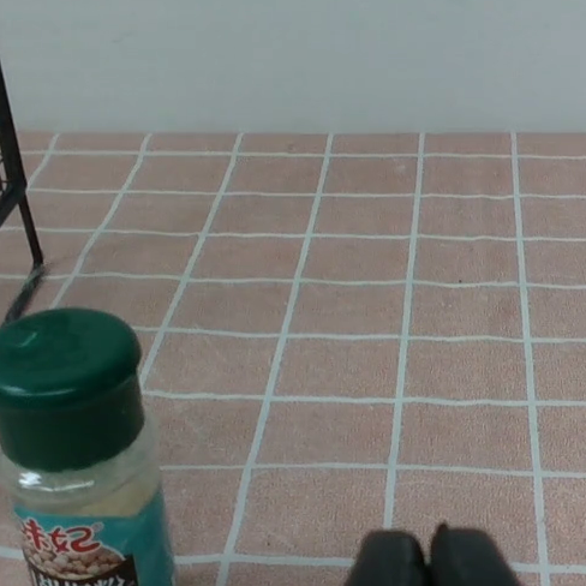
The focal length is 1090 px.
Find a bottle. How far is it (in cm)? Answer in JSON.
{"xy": [57, 364], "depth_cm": 25.1}
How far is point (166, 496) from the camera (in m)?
0.36
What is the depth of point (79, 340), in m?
0.26
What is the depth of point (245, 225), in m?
0.52
